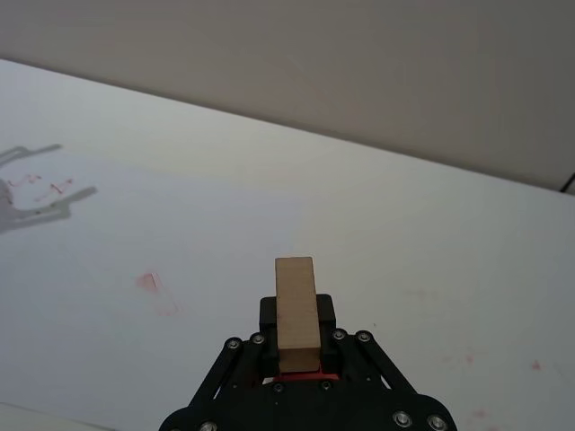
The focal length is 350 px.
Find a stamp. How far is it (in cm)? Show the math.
Position in the image: (296, 297)
Edges: (276, 317), (318, 314)
Span in the image = sqrt((318 - 276)**2 + (317 - 314)**2) = 42 px
Physical span ~ 1.8 cm
Depth = focal length * physical span / span in the image = 350 * 1.8 / 42 = 15.0 cm
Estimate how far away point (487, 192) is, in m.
0.355
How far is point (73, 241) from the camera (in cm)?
25.8
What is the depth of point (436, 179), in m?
0.361
